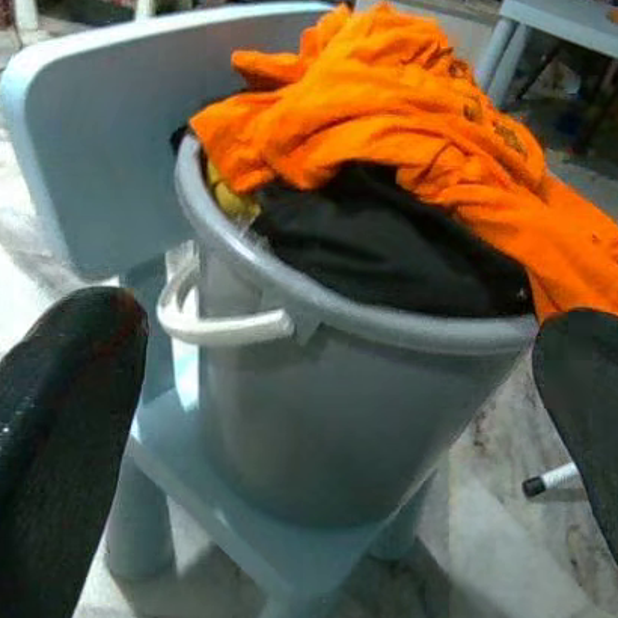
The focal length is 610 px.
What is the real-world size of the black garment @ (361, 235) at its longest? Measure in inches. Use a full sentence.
The maximum extent of the black garment @ (361, 235) is roughly 6.2 in.
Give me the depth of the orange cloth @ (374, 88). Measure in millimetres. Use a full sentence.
The orange cloth @ (374, 88) has a depth from the camera of 378 mm.
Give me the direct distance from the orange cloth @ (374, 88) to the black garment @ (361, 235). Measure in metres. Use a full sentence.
The 3D distance between the orange cloth @ (374, 88) and the black garment @ (361, 235) comes to 0.105 m.
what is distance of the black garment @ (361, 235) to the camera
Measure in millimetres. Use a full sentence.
The black garment @ (361, 235) has a depth from the camera of 336 mm.
